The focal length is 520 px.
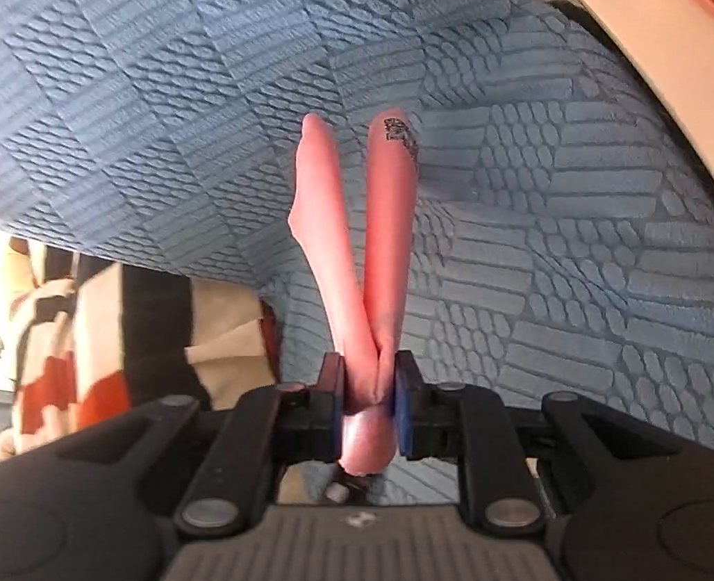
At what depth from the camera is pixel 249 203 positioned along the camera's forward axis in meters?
0.388

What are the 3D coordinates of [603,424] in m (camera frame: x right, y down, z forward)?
(0.042, 0.024, 0.080)

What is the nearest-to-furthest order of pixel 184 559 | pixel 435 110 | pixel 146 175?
pixel 184 559
pixel 435 110
pixel 146 175

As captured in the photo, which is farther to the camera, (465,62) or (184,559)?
(465,62)

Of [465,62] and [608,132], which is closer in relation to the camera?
[608,132]

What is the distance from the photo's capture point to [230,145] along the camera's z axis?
34.0 cm

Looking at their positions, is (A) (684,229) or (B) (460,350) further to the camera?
(B) (460,350)

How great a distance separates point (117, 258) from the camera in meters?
0.411

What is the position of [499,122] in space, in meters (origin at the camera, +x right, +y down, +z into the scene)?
(0.073, -0.086, 0.249)

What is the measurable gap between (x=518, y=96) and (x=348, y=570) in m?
0.242

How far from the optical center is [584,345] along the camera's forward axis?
0.203 m

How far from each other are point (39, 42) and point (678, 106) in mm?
341

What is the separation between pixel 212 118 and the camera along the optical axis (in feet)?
1.043

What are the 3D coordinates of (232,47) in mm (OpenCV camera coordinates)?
(-74, -141, 273)

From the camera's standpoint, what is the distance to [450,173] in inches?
10.91

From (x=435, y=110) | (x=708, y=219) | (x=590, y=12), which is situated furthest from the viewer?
(x=435, y=110)

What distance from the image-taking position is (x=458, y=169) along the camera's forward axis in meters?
0.272

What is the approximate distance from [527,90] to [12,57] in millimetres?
303

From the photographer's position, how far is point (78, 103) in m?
0.286

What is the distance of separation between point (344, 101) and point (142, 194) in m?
0.170

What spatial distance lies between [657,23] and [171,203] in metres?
0.343

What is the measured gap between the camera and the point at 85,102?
0.942ft

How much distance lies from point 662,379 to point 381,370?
115 mm
